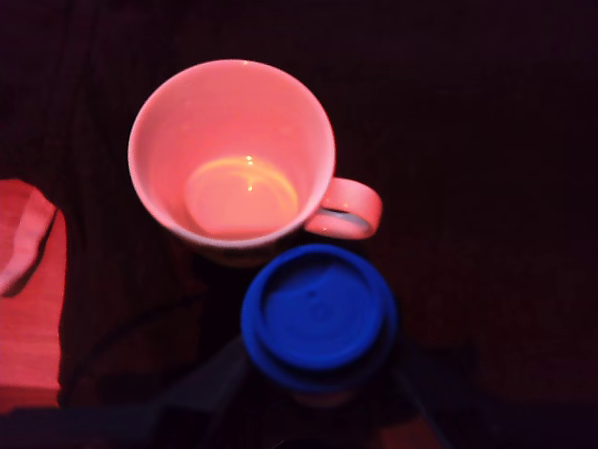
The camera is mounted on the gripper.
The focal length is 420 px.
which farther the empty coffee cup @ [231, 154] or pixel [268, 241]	the empty coffee cup @ [231, 154]
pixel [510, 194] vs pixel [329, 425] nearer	pixel [329, 425]
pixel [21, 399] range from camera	21.0 centimetres
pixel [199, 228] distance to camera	23.0 centimetres
